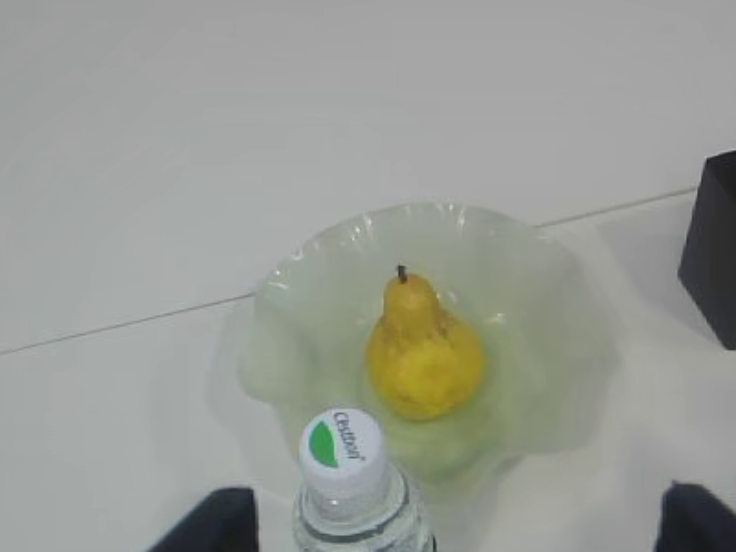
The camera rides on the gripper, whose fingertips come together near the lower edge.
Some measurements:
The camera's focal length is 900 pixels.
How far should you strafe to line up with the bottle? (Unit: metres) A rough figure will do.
0.03 m to the left
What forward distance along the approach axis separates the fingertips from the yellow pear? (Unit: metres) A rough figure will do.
approx. 0.37 m
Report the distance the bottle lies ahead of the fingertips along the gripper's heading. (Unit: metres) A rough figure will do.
approx. 0.20 m
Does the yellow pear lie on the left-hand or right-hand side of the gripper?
left
